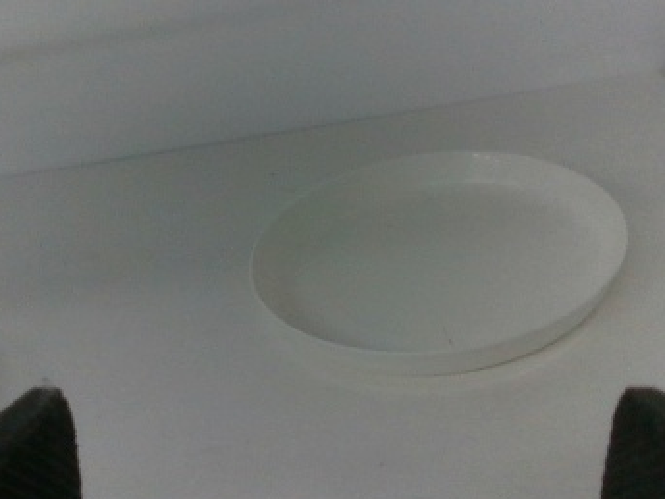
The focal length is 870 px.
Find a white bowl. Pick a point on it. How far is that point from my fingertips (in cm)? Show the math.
Where the fingertips would meet: pixel (335, 462), depth ≈ 11.9 cm
White bowl: pixel (442, 255), depth ≈ 45.0 cm
Ahead = object depth - fingertip depth = 45.0 - 11.9 = 33.1 cm
Right of the fingertips ≈ 7.6 cm
Down from the fingertips ≈ -1.8 cm
Straight-line distance = √(ahead² + right² + down²) = √(33.1² + 7.6² + (-1.8)²) = 34.0 cm
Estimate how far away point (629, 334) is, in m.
0.377
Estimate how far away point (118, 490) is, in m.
0.355
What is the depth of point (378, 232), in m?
0.483
